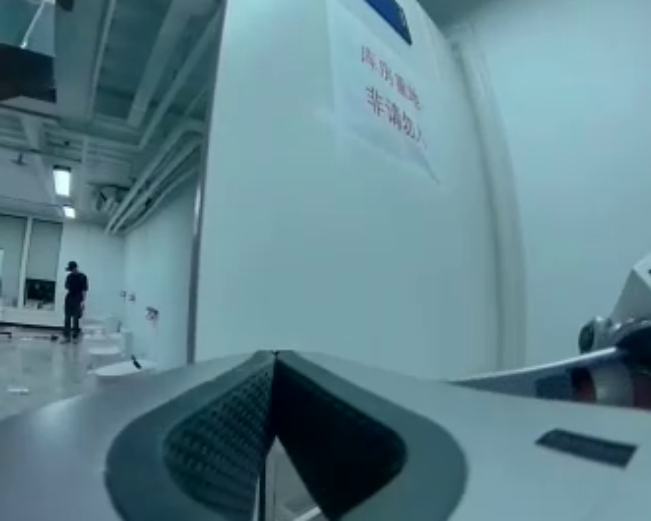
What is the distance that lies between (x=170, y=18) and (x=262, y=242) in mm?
1391

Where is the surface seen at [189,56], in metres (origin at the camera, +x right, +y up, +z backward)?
(-0.659, 1.021, -1.159)

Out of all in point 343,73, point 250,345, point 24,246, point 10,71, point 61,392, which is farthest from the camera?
point 24,246

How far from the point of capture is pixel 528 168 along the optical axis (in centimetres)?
77.6

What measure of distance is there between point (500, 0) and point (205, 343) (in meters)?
1.305

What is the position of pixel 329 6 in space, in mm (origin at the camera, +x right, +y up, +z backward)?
(19, 346, -322)

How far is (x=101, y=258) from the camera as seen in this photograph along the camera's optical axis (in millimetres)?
3595

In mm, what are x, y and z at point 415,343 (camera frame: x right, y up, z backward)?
(129, -118, -426)

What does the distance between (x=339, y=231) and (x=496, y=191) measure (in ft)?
2.462

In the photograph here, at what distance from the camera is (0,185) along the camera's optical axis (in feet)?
8.142

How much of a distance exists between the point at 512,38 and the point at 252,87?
1.035m

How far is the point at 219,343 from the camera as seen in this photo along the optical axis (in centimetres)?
20.0

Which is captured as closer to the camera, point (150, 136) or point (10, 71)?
point (10, 71)

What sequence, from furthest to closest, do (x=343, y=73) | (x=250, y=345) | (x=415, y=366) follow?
(x=415, y=366), (x=343, y=73), (x=250, y=345)

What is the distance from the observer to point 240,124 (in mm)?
215

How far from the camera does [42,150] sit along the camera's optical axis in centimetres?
195.4

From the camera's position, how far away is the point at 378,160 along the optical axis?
1.220 feet

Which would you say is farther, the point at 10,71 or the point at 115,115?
the point at 115,115

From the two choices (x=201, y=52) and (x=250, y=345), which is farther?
(x=201, y=52)

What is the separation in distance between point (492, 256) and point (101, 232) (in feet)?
15.310

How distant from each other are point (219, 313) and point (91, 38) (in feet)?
5.341

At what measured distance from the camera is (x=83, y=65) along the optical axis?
41.02 inches

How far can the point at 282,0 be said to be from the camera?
255mm
